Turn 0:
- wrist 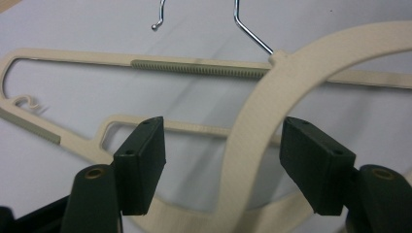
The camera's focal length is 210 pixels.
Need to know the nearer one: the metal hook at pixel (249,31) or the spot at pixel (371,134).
spot at pixel (371,134)
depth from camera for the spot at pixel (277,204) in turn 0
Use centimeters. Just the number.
11.4
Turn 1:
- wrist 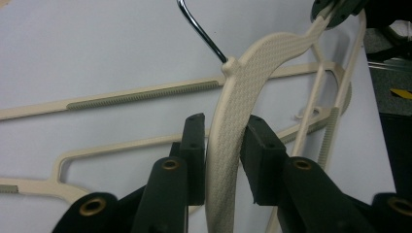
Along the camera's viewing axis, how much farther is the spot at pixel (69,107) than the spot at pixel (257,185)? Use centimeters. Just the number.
12.9
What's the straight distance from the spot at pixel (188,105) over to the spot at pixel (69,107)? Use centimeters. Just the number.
11.7
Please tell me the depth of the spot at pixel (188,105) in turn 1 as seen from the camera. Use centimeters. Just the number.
20.9
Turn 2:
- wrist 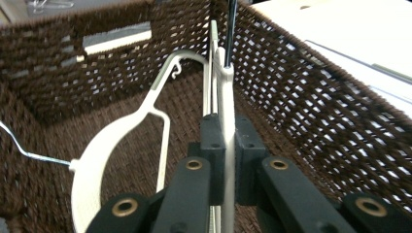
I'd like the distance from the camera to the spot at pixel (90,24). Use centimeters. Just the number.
21.6
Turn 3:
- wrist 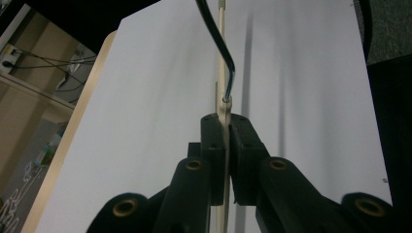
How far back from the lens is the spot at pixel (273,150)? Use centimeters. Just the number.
22.2
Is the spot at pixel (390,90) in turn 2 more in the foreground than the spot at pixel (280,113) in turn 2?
no
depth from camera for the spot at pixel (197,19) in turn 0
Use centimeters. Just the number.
20.3
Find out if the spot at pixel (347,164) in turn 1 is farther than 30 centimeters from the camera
no
